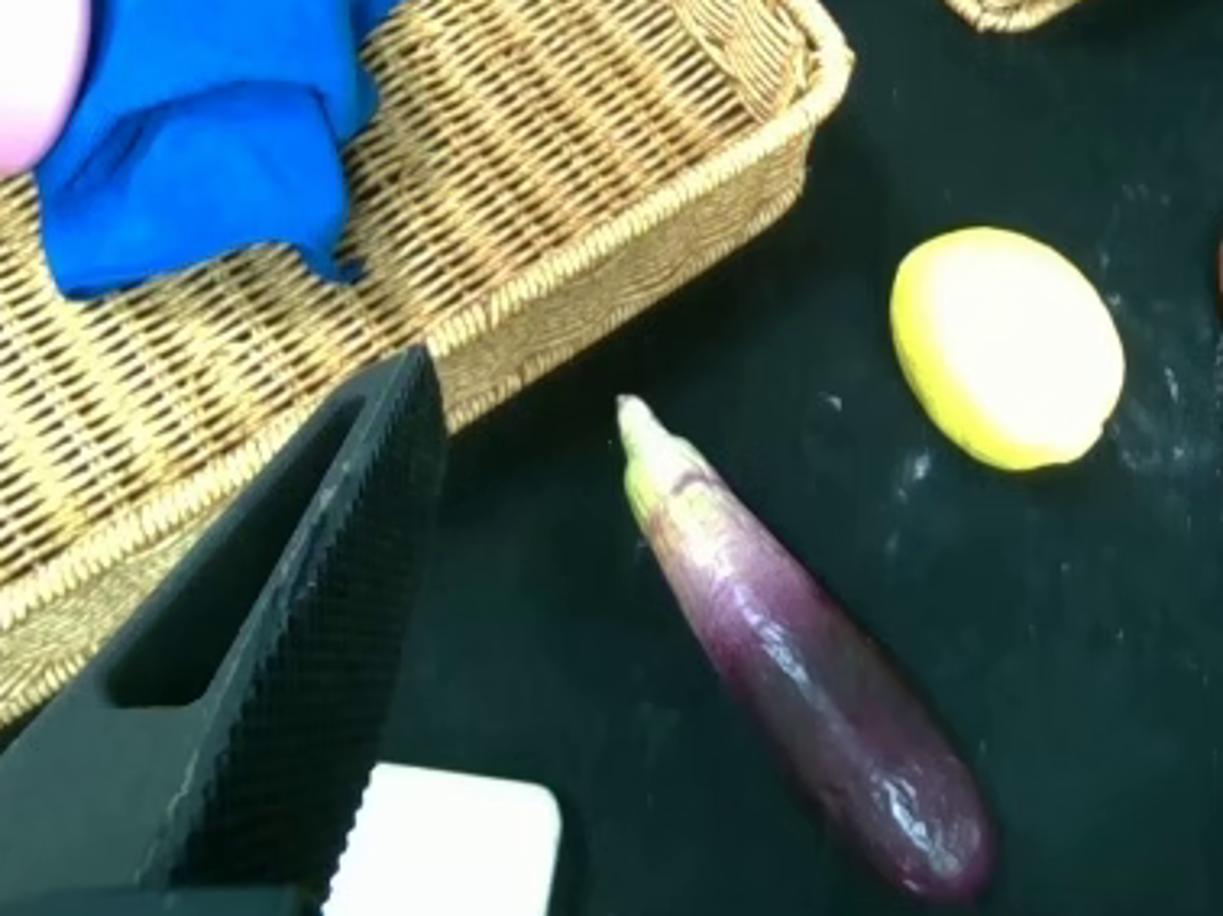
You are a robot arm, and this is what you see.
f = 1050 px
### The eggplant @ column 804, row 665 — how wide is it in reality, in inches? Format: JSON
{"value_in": 1.5}

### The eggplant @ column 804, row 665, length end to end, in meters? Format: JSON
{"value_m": 0.168}

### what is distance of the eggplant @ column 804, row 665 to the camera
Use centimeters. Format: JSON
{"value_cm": 28.9}

